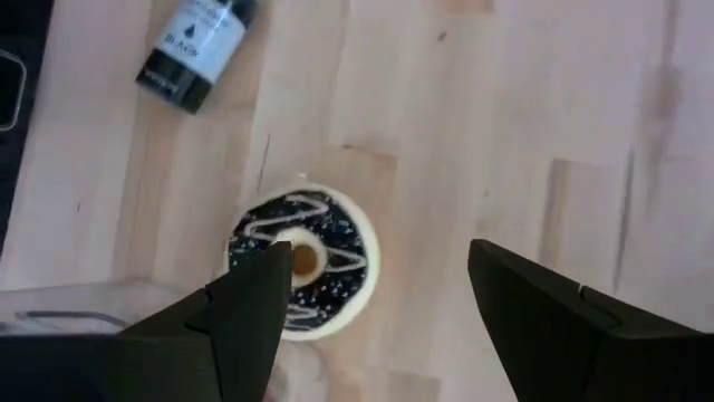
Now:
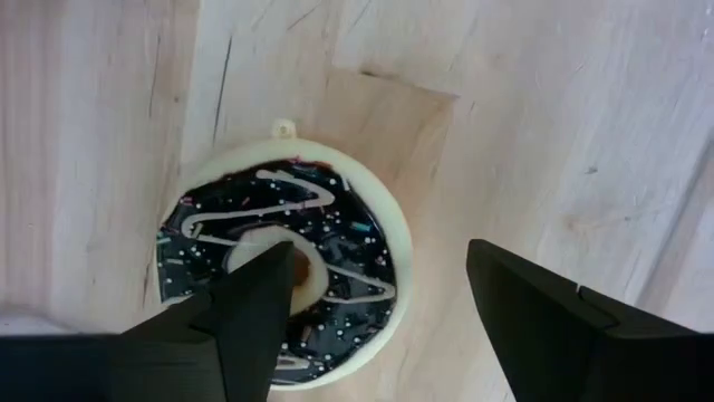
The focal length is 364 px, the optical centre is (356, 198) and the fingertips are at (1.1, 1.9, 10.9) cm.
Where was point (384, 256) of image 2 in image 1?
[358, 240]
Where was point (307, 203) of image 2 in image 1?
[314, 211]
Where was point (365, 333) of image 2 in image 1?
[351, 289]
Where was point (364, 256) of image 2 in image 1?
[347, 240]
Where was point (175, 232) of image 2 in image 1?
[241, 233]
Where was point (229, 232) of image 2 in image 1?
[271, 231]
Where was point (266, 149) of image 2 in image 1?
[290, 187]
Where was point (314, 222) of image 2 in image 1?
[317, 222]
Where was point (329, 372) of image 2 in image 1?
[330, 318]
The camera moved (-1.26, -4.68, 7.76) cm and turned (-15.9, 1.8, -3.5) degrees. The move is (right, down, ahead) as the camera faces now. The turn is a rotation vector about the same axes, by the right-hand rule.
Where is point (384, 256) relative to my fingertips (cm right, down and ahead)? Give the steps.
In image 1: (358, 240)
Lens distortion: small
Corrected for the turn = (358, 240) rotated by (15.9, -1.8, 3.5) degrees = (347, 138)
Shift in y = 138 − 256 = -118 px
Pixels from centre = 138 − 198 = -60 px
Depth = (focal length × move down − pixels from centre × move ahead) ÷ shift = (364 × (-4.68) − (-60) × 7.76) ÷ (-118) = (-1703.52 − (-465.6)) ÷ (-118) = -1237.92 ÷ (-118) = 10.5 cm
Right of the camera = (x − centre x) × depth ÷ focal length = (384 − 356) × 10.5 ÷ 364 = 0.8 cm
Down from the camera = (y − centre y) × depth ÷ focal length = (256 − 198) × 10.5 ÷ 364 = 1.7 cm
Offset = (right, down, depth) − fingertips = (0.8, 1.7, 10.5) − (1.1, 1.9, 10.9) = (-0.3, -0.2, -0.4) cm
Between the fingers? yes
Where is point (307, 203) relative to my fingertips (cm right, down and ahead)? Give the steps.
In image 1: (314, 211)
Lens distortion: small
Corrected for the turn = (314, 211) rotated by (15.9, -1.8, 3.5) degrees = (303, 105)
Shift in y = 105 − 203 = -98 px
Pixels from centre = 105 − 198 = -93 px
Depth = (focal length × move down − pixels from centre × move ahead) ÷ shift = (364 × (-4.68) − (-93) × 7.76) ÷ (-98) = (-1703.52 − (-721.68)) ÷ (-98) = -981.84 ÷ (-98) = 10.0 cm
Right of the camera = (x − centre x) × depth ÷ focal length = (307 − 356) × 10.0 ÷ 364 = -1.3 cm
Down from the camera = (y − centre y) × depth ÷ focal length = (203 − 198) × 10.0 ÷ 364 = 0.1 cm
Offset = (right, down, depth) − fingertips = (-1.3, 0.1, 10.0) − (1.1, 1.9, 10.9) = (-2.4, -1.8, -0.9) cm
Between the fingers? no
